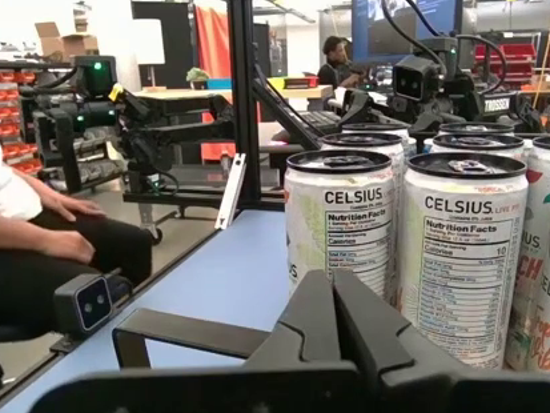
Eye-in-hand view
farther of point (x=438, y=336) and point (x=116, y=33)	point (x=116, y=33)
point (x=211, y=193) rearward offset from point (x=237, y=301)	469 mm
farther from viewpoint point (x=344, y=233) vs point (x=444, y=84)	point (x=444, y=84)
real distance point (x=438, y=336) to point (x=237, y=301)	362 mm
